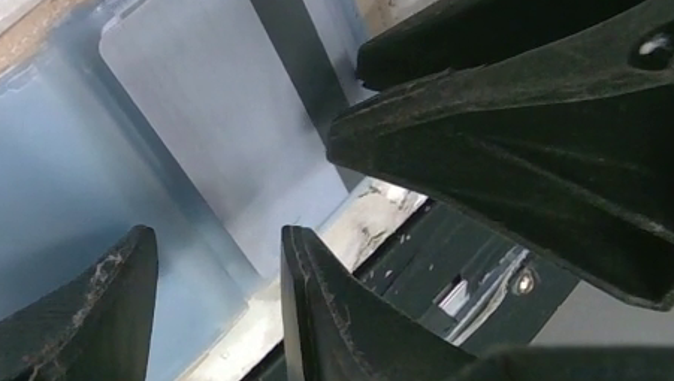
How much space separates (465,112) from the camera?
135mm

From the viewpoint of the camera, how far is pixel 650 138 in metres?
0.125

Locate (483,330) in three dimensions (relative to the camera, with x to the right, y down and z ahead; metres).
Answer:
(0.063, 0.061, 0.298)

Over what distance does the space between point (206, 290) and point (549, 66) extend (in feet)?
0.344

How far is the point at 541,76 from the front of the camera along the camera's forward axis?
117mm

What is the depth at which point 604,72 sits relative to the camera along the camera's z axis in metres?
0.107

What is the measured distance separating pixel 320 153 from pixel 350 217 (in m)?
0.040

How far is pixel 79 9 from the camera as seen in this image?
0.423ft

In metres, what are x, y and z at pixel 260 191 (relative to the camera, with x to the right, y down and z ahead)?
(-0.021, 0.000, 0.171)

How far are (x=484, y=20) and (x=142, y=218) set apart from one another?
0.092m

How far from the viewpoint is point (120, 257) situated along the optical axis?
115mm

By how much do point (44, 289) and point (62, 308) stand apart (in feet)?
0.181

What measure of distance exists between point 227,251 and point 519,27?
0.299 feet

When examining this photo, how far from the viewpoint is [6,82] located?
0.123 m

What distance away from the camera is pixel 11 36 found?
0.403 feet

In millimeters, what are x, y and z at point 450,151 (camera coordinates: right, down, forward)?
(24, -9, 146)

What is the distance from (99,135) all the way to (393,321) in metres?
0.080

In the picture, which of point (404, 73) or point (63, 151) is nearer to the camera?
point (63, 151)

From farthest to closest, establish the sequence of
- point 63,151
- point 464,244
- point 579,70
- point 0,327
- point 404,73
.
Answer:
point 464,244 → point 404,73 → point 63,151 → point 579,70 → point 0,327

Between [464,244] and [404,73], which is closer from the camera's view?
[404,73]

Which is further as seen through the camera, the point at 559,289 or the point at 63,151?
the point at 559,289

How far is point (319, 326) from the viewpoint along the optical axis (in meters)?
0.090

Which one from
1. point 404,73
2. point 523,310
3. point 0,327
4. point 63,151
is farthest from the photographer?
point 523,310
